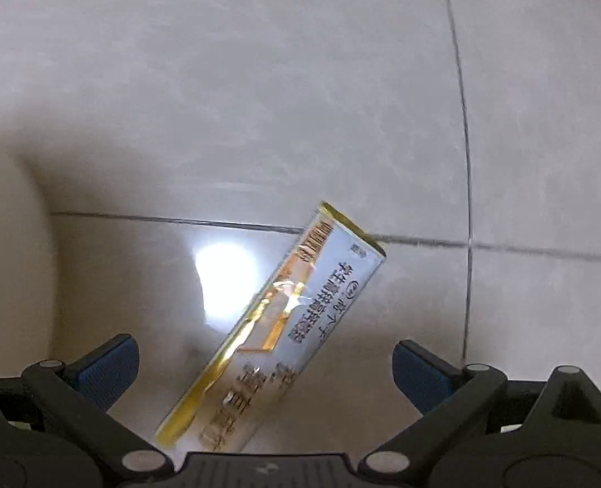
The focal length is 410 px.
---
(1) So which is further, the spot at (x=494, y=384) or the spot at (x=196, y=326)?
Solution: The spot at (x=196, y=326).
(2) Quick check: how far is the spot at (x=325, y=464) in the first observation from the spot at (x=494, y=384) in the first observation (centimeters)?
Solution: 4.6 centimetres.
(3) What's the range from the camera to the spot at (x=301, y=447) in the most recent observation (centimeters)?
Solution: 20.1 centimetres.
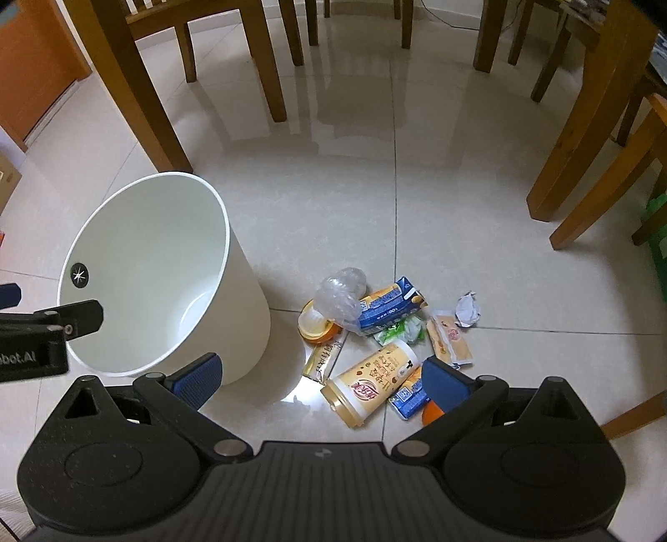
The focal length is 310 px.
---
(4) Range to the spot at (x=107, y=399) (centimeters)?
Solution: 6.3 centimetres.
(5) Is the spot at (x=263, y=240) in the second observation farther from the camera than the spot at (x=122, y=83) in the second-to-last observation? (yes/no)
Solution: Yes.
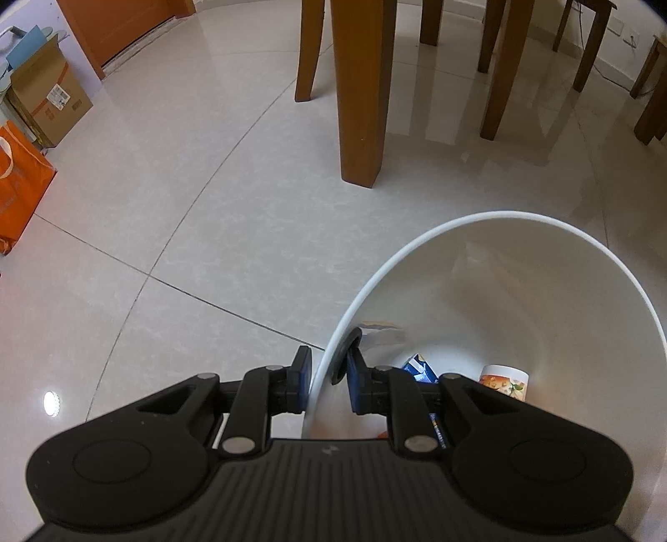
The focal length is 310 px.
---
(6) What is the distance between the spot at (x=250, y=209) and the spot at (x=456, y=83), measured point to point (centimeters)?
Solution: 59.3 centimetres.
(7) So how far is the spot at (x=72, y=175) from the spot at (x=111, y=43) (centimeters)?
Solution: 94.2 centimetres.
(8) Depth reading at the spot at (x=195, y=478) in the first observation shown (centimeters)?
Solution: 5.2 centimetres.
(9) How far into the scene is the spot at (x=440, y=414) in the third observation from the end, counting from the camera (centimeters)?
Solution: 7.1 centimetres.
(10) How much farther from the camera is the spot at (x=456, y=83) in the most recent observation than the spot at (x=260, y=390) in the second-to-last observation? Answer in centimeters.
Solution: 15.4 centimetres.
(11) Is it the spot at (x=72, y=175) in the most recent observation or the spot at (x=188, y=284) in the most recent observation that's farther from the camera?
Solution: The spot at (x=72, y=175) in the most recent observation.
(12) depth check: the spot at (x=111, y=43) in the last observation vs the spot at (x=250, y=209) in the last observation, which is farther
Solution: The spot at (x=111, y=43) in the last observation.
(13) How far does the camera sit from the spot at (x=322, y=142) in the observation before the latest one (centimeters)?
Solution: 68.0 centimetres.
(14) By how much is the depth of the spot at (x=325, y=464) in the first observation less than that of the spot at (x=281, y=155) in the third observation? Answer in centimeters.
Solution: 48.1 centimetres.
